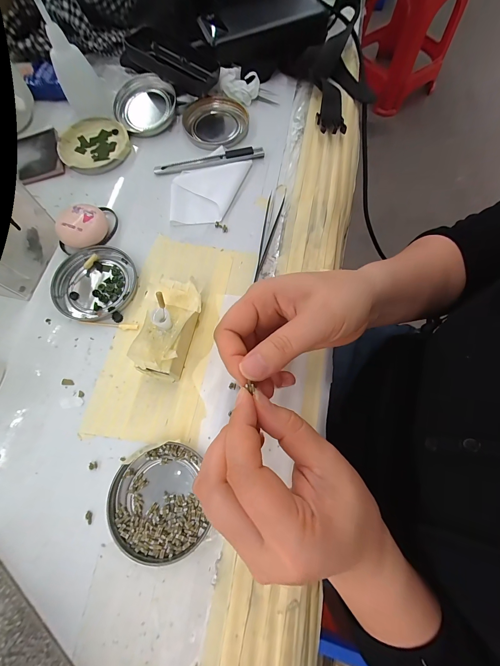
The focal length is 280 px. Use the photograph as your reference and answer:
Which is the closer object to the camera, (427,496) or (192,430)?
(427,496)

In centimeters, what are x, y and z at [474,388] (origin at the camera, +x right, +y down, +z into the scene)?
(14.8, 3.6, 18.4)

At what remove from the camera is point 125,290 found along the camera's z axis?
0.276 meters

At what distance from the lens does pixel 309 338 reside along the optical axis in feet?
0.530

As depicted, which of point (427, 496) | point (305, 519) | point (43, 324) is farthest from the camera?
point (43, 324)

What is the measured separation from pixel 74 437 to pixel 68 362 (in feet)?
0.218

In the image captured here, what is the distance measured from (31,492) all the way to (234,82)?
0.479 metres

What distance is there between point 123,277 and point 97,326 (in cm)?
5.5

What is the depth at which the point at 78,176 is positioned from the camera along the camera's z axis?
12.65 inches

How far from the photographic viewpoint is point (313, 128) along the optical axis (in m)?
0.332

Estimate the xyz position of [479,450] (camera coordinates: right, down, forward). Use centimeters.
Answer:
(14.0, 7.2, 17.1)

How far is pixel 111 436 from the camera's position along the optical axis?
0.768ft

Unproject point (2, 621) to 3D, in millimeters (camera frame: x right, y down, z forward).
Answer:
(-159, 186, 180)

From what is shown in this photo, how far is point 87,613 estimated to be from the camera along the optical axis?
0.197 meters

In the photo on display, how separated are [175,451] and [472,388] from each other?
21.9cm

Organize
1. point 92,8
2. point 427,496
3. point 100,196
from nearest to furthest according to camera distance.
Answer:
point 427,496 < point 100,196 < point 92,8

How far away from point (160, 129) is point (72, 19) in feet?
0.564

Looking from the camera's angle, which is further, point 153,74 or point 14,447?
point 153,74

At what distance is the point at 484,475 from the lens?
6.45 inches

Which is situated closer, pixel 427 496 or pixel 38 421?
pixel 427 496

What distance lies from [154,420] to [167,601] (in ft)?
0.407

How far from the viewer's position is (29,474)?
226mm

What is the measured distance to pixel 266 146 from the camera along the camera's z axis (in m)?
0.331
